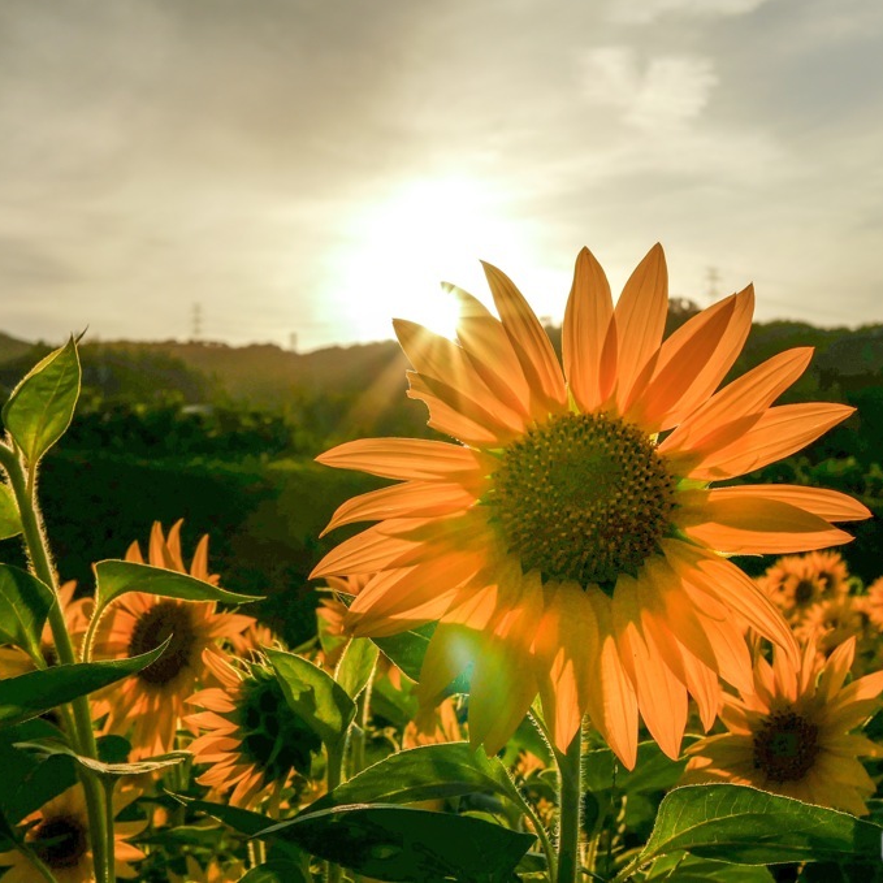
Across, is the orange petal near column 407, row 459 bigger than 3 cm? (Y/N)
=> N.
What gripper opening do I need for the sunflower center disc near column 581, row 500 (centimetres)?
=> Somewhere near 6.2 cm.
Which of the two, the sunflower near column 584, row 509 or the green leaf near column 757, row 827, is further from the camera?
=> It's the sunflower.
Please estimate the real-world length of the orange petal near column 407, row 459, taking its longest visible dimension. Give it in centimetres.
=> I'd guess 5.9 cm.
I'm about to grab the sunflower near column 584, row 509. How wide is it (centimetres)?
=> Roughly 17.9 cm.
